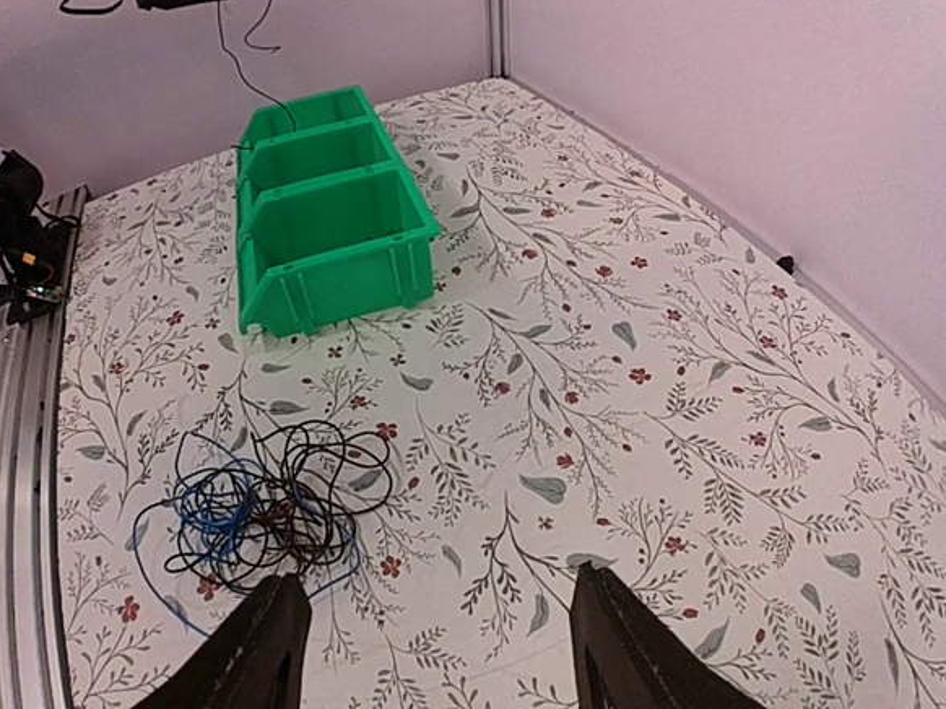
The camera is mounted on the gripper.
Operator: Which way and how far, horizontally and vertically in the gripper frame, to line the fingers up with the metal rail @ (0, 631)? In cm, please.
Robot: Left 31.6cm and down 24.1cm.
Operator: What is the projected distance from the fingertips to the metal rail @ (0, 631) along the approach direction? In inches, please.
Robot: 3.6in.
